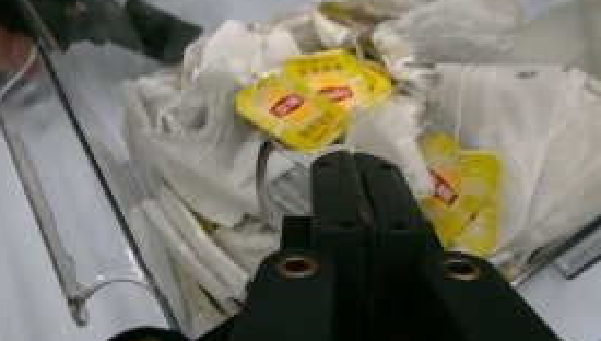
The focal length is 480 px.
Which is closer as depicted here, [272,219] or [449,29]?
[272,219]

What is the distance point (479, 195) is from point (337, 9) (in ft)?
0.288

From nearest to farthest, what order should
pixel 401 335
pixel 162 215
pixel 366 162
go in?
1. pixel 401 335
2. pixel 366 162
3. pixel 162 215

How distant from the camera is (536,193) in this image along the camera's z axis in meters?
0.140

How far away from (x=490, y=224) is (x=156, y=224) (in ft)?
0.327

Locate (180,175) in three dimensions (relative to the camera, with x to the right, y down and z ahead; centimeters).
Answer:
(-3.5, 0.2, 13.8)

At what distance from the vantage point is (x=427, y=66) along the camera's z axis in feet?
0.551

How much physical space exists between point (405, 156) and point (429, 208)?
0.037 meters

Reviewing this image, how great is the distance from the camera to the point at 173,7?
0.276 meters

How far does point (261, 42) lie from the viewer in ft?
0.575

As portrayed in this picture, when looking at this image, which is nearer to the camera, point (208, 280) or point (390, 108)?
point (208, 280)

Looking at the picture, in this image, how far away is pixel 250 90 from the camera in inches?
6.00

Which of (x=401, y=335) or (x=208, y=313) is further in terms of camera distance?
(x=208, y=313)

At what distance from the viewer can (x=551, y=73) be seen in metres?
0.140

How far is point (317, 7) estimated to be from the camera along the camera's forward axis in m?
0.182

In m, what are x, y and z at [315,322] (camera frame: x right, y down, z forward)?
(0.002, 0.020, 0.061)

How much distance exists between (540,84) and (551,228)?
43 millimetres

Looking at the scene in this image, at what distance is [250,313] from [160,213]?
0.280 feet

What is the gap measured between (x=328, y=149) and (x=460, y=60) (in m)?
0.060

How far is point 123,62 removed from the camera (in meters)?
0.221

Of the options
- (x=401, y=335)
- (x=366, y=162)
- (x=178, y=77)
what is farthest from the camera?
(x=178, y=77)

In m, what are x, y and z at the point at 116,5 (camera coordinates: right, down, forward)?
(-0.080, -0.072, 0.209)

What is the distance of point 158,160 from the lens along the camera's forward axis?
138mm
